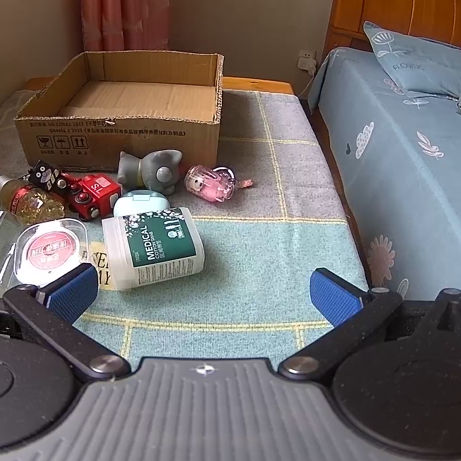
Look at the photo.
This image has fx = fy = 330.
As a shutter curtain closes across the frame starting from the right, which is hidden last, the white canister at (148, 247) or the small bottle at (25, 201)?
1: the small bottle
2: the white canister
1
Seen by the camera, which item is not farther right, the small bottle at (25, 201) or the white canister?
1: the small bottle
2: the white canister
1
